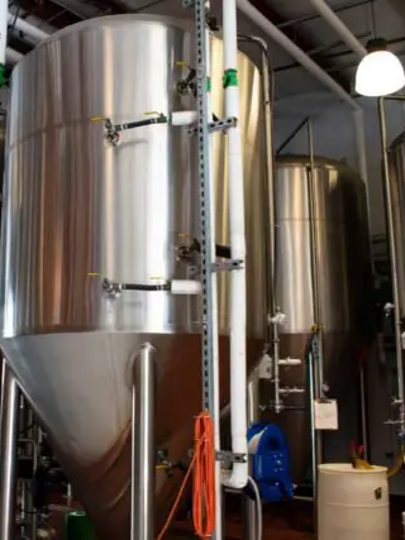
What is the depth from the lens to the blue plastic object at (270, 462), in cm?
292.4
